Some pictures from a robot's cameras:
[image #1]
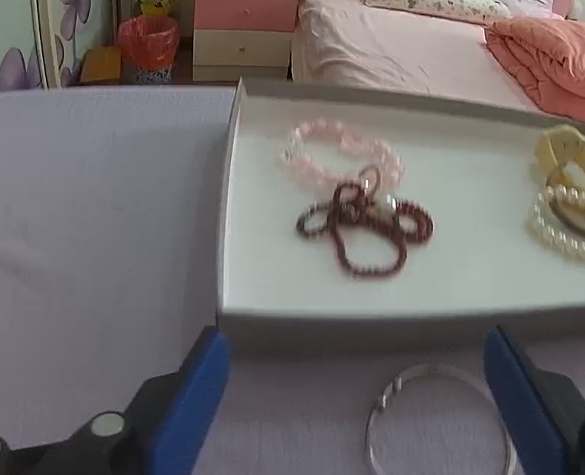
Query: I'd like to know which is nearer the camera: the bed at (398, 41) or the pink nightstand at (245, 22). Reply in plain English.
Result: Looks like the bed.
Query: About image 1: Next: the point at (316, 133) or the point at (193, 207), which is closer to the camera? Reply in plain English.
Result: The point at (193, 207) sits closer.
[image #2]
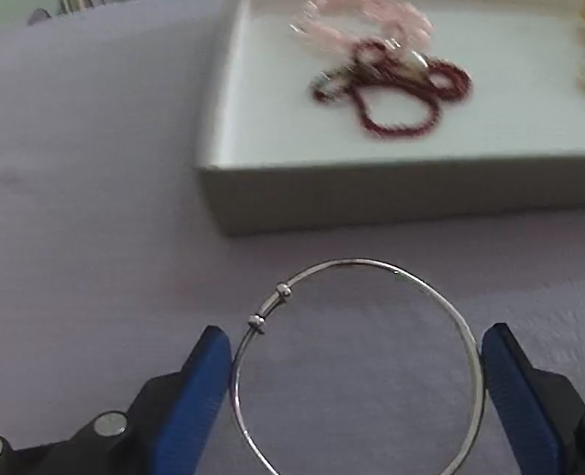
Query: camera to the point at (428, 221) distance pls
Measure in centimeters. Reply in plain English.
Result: 17 cm or so.
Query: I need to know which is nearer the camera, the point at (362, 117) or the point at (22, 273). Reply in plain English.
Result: I'd say the point at (22, 273).
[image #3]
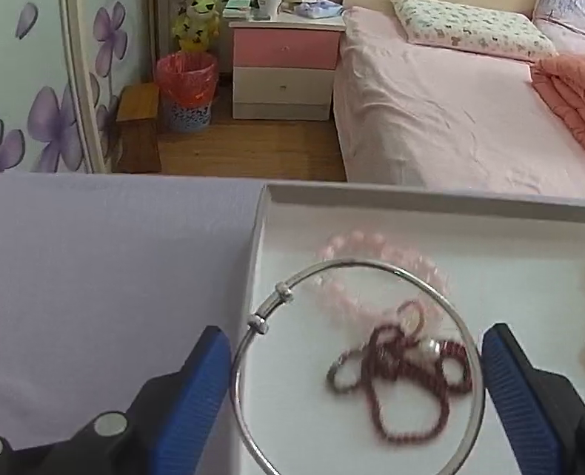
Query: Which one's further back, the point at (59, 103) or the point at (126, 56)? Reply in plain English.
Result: It would be the point at (126, 56).
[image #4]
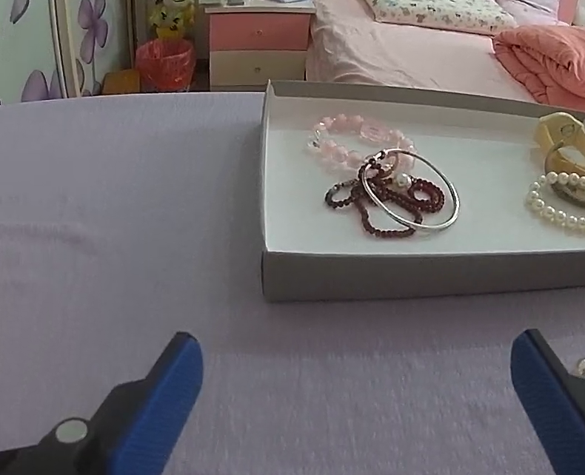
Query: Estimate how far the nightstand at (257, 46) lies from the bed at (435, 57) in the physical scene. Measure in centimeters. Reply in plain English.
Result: 80 cm
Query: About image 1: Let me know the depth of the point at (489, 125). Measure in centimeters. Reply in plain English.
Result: Maybe 35 cm.
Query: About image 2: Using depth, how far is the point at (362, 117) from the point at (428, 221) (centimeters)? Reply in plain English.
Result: I'd say 6 cm.
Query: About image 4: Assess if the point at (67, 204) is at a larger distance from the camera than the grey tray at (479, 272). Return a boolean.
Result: True
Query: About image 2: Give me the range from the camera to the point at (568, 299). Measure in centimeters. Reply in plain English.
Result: 14 cm from the camera.
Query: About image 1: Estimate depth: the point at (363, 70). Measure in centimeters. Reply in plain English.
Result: Looks like 117 cm.
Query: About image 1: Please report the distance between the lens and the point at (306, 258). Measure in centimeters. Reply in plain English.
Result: Roughly 25 cm.
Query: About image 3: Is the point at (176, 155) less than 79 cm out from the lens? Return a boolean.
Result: False
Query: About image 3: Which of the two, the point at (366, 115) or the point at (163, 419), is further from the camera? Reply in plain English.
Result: That's the point at (366, 115).
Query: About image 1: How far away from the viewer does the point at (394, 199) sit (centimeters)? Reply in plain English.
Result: Roughly 27 cm.
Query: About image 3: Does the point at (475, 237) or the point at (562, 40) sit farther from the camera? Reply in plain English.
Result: The point at (562, 40), I'd say.
